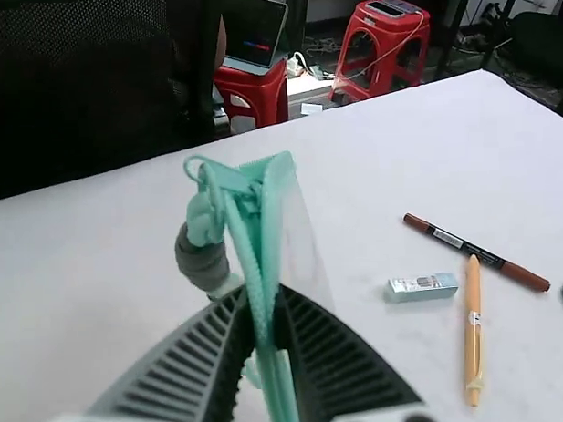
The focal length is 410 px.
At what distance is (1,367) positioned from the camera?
1.005 feet

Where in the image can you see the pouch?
(275, 210)

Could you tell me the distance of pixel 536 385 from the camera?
0.954ft

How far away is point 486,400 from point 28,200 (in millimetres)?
449

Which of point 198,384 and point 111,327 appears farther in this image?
point 111,327

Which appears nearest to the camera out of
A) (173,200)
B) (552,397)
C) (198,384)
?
(198,384)

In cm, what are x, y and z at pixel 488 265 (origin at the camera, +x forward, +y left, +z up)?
(36.2, -18.2, -4.8)

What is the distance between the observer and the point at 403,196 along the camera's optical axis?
0.422 metres

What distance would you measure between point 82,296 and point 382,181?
307mm

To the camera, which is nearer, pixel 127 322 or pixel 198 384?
pixel 198 384

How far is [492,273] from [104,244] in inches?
13.72

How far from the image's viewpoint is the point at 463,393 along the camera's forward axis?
288 mm

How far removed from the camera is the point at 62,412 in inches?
11.21

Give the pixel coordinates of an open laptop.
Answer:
(254, 35)

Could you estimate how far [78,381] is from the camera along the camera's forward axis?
29.9 centimetres

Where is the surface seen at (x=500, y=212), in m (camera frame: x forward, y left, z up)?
(0.406, -0.215, -0.002)

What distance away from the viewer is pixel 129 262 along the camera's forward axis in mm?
370

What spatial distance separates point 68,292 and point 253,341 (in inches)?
11.42

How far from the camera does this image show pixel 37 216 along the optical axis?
0.410m
